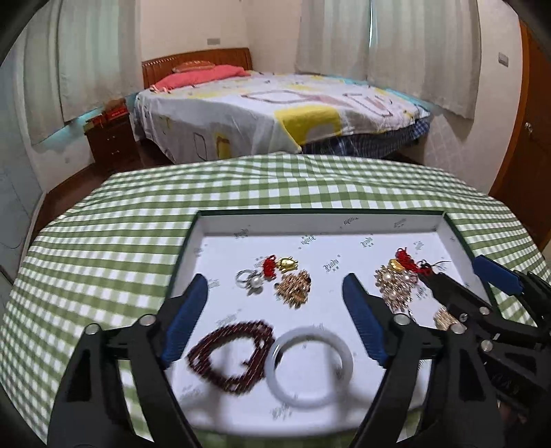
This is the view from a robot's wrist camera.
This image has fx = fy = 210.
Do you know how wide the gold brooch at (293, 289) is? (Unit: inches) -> Around 1.4 in
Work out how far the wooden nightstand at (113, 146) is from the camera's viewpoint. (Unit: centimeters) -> Around 141.3 cm
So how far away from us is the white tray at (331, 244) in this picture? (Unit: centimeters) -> Around 23.5 cm
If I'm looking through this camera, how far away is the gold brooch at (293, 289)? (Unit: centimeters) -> Around 19.0 cm
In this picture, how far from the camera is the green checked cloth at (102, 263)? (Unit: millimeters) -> Around 207 mm
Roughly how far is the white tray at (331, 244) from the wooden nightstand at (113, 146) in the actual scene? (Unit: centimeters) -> Around 205.4 cm
